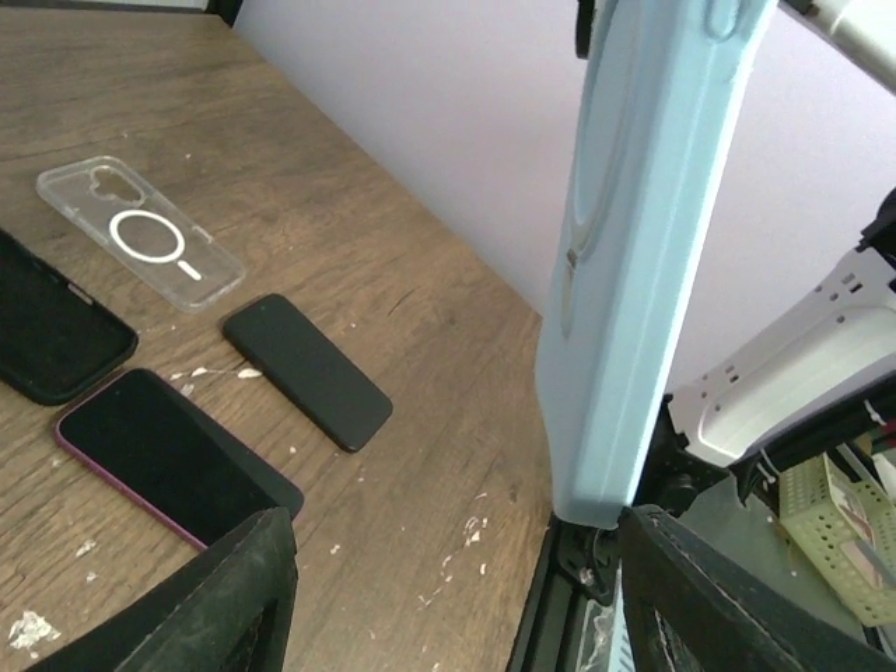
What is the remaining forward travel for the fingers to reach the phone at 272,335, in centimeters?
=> 34 centimeters
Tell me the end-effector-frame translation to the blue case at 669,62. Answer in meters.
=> Right: 0.03 meters; up: 0.07 meters; forward: 0.01 meters
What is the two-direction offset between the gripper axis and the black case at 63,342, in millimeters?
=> Left: 251 millimeters; down: 76 millimeters
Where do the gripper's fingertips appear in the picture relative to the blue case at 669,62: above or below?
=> Below
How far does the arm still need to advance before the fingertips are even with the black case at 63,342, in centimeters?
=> 24 centimeters
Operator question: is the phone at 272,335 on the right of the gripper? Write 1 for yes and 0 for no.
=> 0
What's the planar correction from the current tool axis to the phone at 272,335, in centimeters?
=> Left: 15 centimeters; down: 11 centimeters
